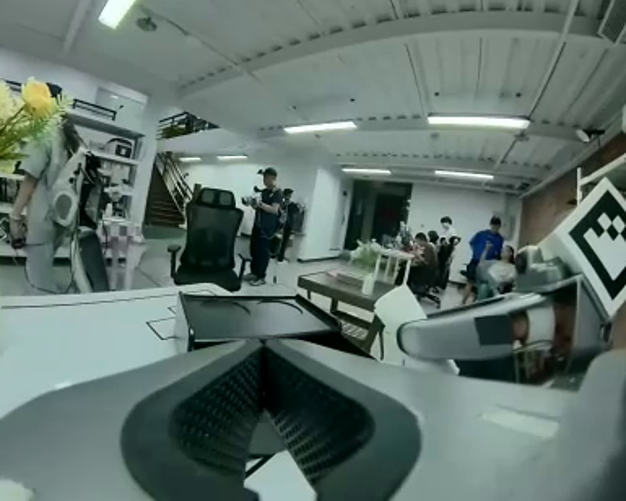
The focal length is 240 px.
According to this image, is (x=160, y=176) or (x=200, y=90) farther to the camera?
(x=160, y=176)

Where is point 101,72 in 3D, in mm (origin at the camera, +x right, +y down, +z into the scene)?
(-2917, -2524, 2121)

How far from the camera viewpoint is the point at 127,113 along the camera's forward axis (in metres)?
5.019

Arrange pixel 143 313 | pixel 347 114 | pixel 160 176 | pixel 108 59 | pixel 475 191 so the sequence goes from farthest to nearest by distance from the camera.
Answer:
1. pixel 475 191
2. pixel 160 176
3. pixel 347 114
4. pixel 108 59
5. pixel 143 313

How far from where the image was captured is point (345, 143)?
508.3 centimetres

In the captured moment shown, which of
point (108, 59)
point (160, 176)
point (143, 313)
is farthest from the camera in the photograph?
point (160, 176)

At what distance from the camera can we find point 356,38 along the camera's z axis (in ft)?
5.973

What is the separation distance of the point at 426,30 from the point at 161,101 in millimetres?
3746

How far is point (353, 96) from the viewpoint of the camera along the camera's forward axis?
10.460 ft

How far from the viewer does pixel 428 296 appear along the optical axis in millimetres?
4424

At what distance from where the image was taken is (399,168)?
16.813 feet

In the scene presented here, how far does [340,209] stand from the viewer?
5.560 meters

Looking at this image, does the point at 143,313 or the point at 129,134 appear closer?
the point at 143,313

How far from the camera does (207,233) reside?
1.986m

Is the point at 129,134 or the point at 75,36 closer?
the point at 75,36

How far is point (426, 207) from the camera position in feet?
17.746

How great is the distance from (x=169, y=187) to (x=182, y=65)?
2.825 m

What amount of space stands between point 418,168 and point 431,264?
2.210 metres

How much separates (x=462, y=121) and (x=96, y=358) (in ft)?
11.686

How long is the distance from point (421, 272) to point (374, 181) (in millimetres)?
2413

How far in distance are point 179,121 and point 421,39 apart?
4.864 metres

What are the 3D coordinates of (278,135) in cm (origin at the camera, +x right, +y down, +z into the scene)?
(-64.6, -233.4, 461.1)

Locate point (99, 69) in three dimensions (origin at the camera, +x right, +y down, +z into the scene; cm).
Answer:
(-292.8, -256.3, 208.2)
